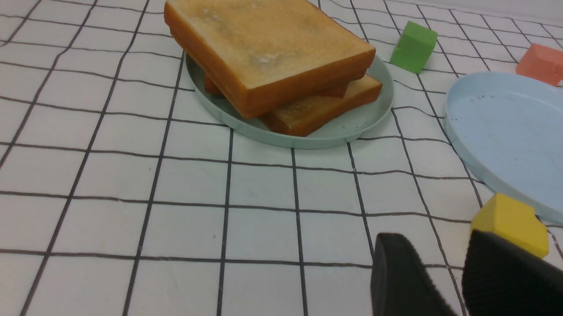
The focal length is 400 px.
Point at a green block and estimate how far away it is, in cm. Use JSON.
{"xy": [413, 49], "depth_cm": 39.9}
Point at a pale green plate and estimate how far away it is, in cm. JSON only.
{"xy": [345, 128], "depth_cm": 32.6}
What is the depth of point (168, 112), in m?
0.31
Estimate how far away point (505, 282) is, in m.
0.10
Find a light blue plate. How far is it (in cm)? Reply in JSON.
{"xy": [505, 106], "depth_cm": 39.9}
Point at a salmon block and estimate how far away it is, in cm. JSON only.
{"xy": [540, 66], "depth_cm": 42.2}
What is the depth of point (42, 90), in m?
0.30
